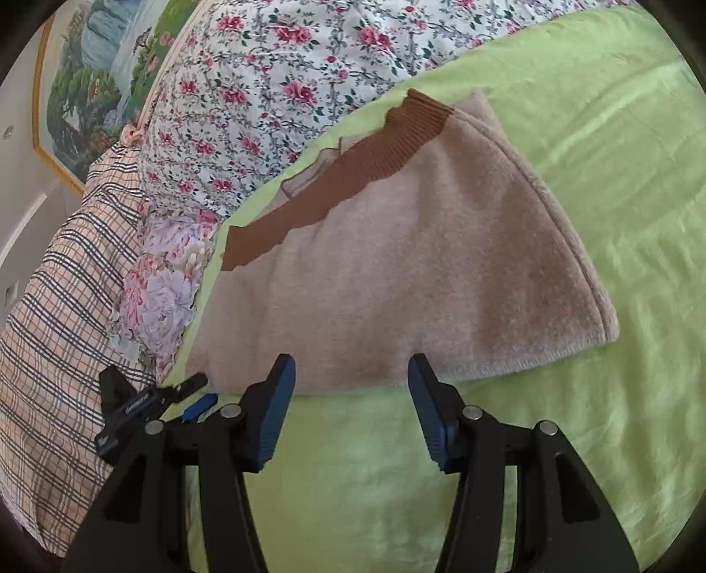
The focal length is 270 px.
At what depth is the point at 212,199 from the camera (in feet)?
1.722

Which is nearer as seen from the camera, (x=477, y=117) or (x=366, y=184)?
(x=477, y=117)

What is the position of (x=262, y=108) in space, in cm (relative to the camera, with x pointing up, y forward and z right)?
(28.4, 33.1, -13.3)

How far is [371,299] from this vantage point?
180 millimetres

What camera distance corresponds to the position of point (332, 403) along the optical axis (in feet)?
0.571

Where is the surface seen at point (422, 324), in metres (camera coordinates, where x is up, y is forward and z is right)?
(-0.018, 0.144, 0.040)

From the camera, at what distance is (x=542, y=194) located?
0.110 m

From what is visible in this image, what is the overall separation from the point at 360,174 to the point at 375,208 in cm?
6.3

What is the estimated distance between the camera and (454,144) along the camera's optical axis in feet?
0.575

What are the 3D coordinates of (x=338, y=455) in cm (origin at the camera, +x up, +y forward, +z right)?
(-10.3, 14.8, -0.7)

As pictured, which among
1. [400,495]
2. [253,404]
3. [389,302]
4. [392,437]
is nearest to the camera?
[253,404]

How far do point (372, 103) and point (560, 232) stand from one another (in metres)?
0.301

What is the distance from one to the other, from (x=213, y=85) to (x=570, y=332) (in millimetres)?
511

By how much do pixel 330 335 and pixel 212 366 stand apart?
164mm

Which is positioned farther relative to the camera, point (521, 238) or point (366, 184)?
point (366, 184)

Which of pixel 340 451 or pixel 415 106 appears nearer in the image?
pixel 340 451

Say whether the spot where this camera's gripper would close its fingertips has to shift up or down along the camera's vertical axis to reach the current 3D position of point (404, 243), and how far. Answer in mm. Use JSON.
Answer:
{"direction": "up", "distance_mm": 70}

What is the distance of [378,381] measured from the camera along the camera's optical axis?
0.150 m

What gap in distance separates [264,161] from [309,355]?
385 mm

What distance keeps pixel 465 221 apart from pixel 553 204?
57 mm

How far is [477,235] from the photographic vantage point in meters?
0.141

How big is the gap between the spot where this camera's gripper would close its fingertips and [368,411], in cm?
4.6

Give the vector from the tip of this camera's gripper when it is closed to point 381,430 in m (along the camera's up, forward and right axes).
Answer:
(-0.044, 0.013, 0.018)

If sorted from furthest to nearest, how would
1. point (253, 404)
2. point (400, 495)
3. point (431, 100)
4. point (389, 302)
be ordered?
1. point (431, 100)
2. point (389, 302)
3. point (400, 495)
4. point (253, 404)

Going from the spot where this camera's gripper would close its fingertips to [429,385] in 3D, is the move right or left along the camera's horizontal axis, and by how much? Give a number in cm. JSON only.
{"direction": "right", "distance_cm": 2.8}

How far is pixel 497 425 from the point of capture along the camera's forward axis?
6.7 cm

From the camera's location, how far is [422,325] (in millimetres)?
145
